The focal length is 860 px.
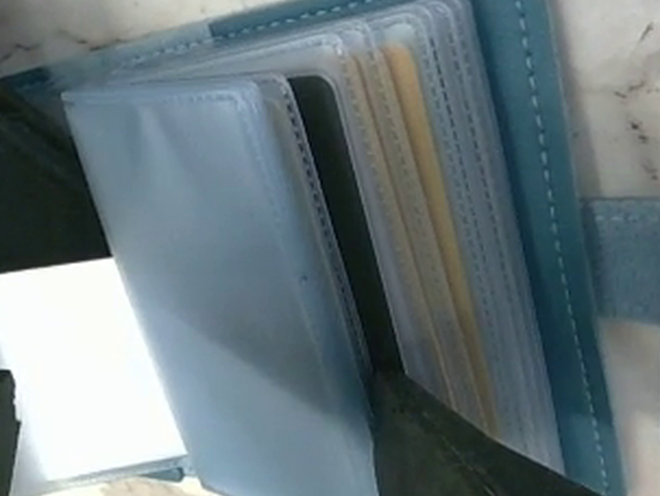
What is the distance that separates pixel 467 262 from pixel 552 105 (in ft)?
0.089

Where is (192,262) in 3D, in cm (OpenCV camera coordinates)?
(-2.4, 0.2, 14.6)

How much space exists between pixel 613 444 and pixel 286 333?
0.209 feet

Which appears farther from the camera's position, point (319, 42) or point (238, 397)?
point (238, 397)

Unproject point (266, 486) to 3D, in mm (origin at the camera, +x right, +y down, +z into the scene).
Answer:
(-12, 46, 162)

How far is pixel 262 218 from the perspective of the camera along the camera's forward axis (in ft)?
0.430

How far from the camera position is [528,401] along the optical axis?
0.500ft

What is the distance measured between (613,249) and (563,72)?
0.030 m

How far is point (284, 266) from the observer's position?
13.3 cm

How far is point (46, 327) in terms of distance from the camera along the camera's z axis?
204 millimetres

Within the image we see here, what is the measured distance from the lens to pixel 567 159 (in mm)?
138

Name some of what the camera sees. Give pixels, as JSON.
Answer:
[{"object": "raised clear sleeve", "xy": [218, 296]}]

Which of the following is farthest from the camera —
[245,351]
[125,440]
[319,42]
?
[125,440]

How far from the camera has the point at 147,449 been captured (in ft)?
0.658

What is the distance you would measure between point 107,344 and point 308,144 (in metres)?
0.093

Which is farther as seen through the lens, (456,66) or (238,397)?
(238,397)

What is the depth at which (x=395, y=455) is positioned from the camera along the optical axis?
12.7 centimetres

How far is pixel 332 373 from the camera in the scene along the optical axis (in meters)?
0.139
